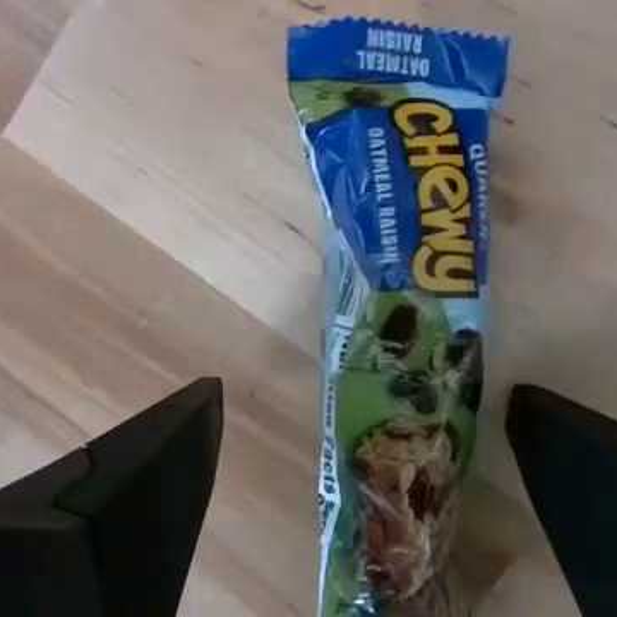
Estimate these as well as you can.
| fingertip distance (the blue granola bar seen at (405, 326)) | 0.9 in |
